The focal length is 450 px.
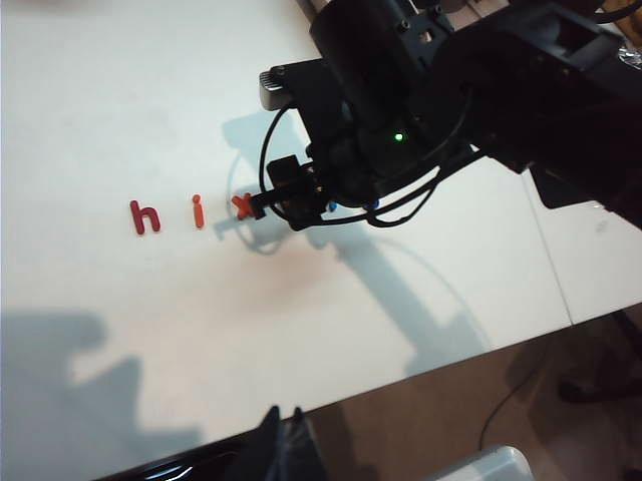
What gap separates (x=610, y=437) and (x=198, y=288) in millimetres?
1730

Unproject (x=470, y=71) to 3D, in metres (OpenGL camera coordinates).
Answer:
(0.065, 0.078, -0.210)

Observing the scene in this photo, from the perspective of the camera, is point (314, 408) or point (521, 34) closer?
point (521, 34)

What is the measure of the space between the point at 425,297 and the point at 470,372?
3.411ft

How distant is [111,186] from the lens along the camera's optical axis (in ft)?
1.382

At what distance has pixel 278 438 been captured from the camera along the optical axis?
8.9 centimetres

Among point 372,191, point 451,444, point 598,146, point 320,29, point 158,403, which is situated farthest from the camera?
point 451,444

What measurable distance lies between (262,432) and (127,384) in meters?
0.347

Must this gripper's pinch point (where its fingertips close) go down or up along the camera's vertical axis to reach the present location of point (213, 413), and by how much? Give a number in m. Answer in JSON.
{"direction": "down", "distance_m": 0.113}

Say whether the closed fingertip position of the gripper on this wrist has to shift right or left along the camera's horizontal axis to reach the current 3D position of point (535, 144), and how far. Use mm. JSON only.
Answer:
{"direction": "right", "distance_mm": 102}

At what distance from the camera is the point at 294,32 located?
0.554m

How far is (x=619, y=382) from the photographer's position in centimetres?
168.3

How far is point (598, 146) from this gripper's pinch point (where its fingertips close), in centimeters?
17.3

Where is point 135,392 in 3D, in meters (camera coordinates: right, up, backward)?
(-0.162, -0.126, -0.383)

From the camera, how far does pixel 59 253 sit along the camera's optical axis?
1.278 feet

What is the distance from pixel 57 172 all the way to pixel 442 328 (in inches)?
16.54

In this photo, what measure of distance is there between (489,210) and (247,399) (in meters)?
0.386

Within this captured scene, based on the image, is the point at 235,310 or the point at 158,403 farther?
the point at 235,310

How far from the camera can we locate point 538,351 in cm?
157.4

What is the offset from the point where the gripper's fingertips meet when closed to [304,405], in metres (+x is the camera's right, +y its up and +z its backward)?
(-0.015, -0.118, -0.340)

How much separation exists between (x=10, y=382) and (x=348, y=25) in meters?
0.357

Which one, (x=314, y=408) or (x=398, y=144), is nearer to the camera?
(x=398, y=144)

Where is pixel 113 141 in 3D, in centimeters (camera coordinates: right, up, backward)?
(-20.4, 9.5, -43.3)

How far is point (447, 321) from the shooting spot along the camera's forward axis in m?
0.527

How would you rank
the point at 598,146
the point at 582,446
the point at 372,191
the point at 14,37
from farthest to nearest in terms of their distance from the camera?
the point at 582,446 → the point at 14,37 → the point at 372,191 → the point at 598,146

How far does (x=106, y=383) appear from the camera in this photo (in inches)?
14.84

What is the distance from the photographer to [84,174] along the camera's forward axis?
16.33 inches
